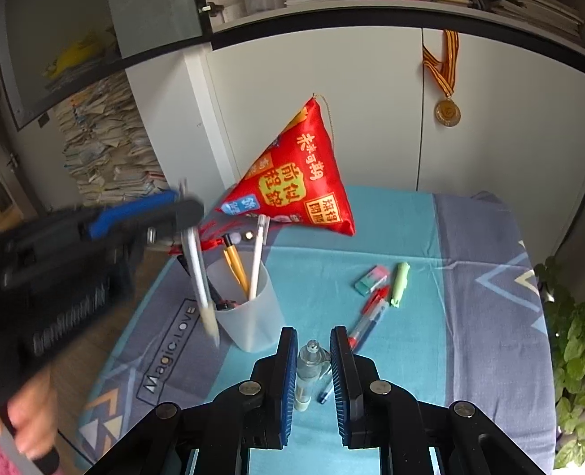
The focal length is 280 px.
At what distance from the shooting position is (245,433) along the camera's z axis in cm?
6.4

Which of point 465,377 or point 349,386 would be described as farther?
point 465,377

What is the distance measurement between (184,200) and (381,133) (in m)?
0.591

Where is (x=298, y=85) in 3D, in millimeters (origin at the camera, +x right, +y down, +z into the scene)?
(7, -364, 590)

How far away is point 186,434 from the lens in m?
0.059

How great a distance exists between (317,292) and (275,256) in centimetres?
9.2

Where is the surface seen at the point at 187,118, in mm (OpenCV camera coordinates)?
(-285, -326, 662)

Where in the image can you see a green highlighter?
[399,283]

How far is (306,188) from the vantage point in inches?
14.91

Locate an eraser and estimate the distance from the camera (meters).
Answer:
[372, 280], 0.333 meters

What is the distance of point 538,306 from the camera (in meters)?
0.249

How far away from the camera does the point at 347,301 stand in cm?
32.9

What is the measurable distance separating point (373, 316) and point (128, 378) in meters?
0.326

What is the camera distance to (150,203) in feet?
0.429

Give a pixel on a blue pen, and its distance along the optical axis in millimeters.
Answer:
(373, 326), 291 millimeters

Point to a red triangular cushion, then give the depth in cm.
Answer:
[300, 181], 37.6 cm

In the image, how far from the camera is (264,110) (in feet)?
2.169

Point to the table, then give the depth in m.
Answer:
(473,271), 0.317 m

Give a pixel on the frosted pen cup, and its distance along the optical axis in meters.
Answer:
(251, 311), 0.247 meters

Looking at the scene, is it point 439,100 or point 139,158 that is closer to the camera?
point 439,100

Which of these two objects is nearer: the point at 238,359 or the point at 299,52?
the point at 238,359

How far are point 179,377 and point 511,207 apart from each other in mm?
845

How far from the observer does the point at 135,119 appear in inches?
31.57
